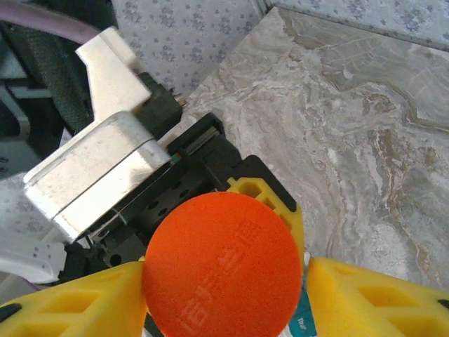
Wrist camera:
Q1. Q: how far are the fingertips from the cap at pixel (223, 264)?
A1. 1.3 cm.

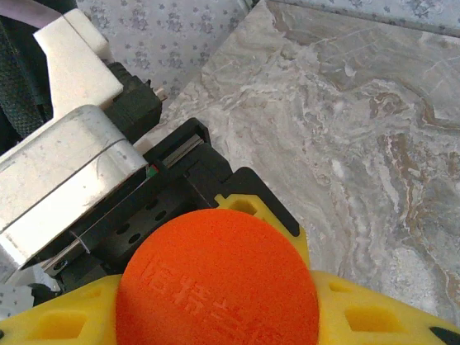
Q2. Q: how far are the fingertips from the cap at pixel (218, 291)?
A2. 1.9 cm.

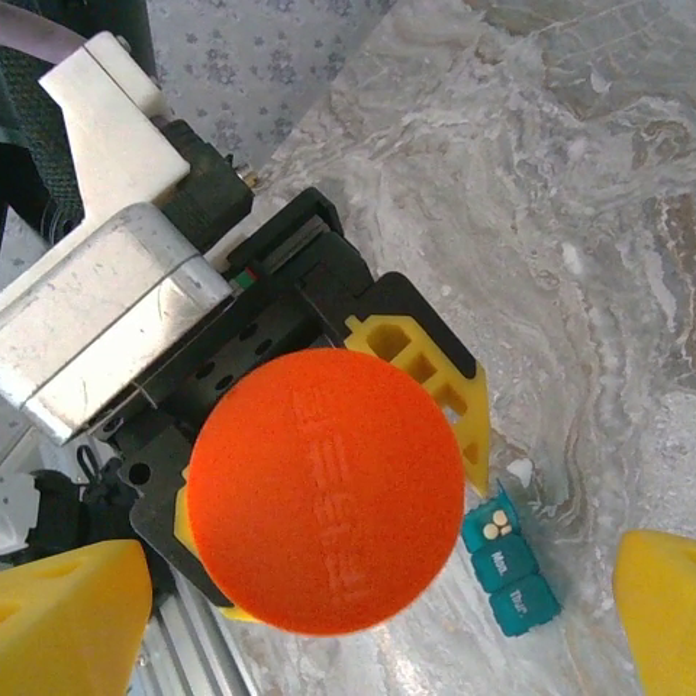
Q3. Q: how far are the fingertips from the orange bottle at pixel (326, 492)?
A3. 1.5 cm.

